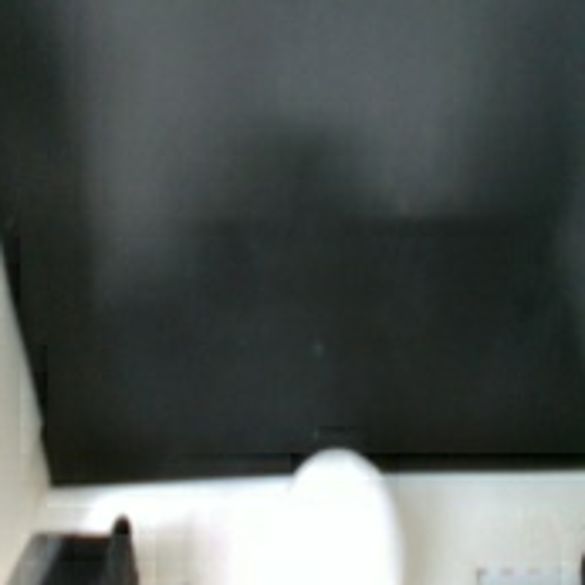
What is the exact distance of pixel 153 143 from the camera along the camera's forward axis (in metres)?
0.087

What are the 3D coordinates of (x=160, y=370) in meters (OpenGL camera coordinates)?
(-0.024, -0.008, -0.101)

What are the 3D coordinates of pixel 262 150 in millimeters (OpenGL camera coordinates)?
(-5, 13, -86)

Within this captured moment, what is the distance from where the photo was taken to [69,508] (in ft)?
0.336

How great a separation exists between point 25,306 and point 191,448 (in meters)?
0.032

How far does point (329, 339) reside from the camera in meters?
0.098

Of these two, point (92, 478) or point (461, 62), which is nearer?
point (461, 62)

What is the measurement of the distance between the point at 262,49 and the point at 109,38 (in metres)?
0.023

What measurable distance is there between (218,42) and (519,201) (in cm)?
5.2

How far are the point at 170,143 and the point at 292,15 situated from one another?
23 millimetres

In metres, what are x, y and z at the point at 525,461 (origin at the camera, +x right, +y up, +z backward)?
(0.044, -0.018, -0.100)

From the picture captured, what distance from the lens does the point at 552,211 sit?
89mm

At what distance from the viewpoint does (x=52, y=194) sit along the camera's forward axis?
0.295ft

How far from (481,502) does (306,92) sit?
0.053 meters

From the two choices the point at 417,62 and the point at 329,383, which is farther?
the point at 329,383

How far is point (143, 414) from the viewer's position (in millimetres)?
104

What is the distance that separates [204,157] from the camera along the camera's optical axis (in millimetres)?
87

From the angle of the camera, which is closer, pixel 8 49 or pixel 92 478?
pixel 8 49

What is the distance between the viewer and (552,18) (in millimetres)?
79

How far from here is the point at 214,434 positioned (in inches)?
4.14
